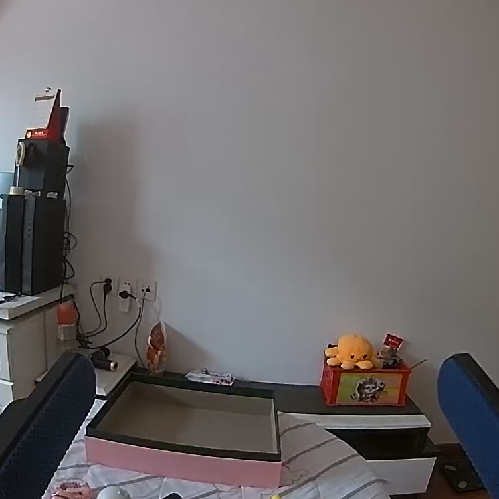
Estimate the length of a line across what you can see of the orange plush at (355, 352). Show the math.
True size: about 19.4 cm
Endpoints: (325, 352), (375, 352)
Size in the image = 375 - 325 = 50 px
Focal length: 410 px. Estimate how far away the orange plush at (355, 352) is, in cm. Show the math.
Depth = focal length * true size / size in the image = 410 * 19.4 / 50 = 159.1 cm
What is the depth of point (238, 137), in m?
1.653
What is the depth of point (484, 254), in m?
1.691
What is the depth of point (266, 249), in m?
1.661
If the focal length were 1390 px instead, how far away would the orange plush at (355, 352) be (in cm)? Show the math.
Depth = focal length * true size / size in the image = 1390 * 19.4 / 50 = 539.3 cm
